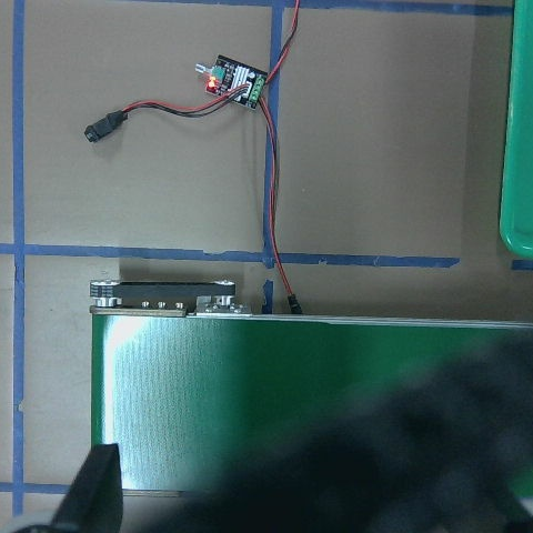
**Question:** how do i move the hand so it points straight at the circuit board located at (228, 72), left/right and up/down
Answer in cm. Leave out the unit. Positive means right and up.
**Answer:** (-2.0, 20.2)

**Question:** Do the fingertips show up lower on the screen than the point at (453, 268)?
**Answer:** yes

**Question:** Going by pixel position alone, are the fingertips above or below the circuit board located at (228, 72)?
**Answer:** below

